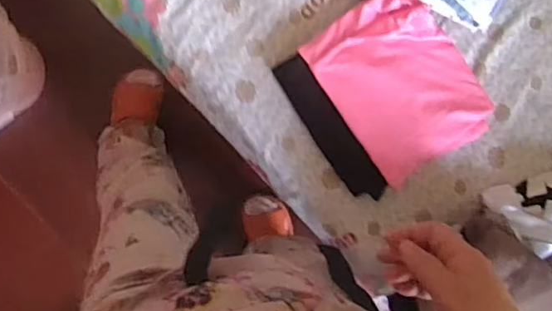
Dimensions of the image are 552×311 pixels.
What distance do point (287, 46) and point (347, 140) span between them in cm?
16.2

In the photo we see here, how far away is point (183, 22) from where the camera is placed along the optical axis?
2.750 ft

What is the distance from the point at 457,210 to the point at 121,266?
1.648ft

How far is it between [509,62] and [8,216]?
1094 mm

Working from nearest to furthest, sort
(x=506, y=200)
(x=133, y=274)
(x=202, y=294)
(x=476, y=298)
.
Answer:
1. (x=476, y=298)
2. (x=202, y=294)
3. (x=133, y=274)
4. (x=506, y=200)

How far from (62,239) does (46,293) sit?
5.02 inches

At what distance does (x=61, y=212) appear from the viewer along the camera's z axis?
134.6 cm

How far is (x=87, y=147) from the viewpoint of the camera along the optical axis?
1.33 m

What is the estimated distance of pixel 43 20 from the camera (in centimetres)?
123.3

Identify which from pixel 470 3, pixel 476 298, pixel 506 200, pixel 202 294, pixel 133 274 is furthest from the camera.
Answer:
pixel 506 200

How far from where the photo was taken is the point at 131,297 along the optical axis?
605mm

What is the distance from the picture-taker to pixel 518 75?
0.90m

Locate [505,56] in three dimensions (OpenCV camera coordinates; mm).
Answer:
(360, -156, 896)

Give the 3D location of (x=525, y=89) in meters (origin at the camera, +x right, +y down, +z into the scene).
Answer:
(0.394, -0.105, 0.905)

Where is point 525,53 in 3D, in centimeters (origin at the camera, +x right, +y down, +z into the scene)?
(39.2, -16.0, 89.7)

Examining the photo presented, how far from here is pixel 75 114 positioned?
1.31 metres

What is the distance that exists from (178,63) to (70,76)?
52.3 cm

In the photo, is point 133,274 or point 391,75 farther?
point 391,75

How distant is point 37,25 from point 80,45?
0.305 ft

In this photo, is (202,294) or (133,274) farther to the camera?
(133,274)

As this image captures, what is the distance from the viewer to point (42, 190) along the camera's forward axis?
1333 millimetres

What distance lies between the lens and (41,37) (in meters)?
1.25
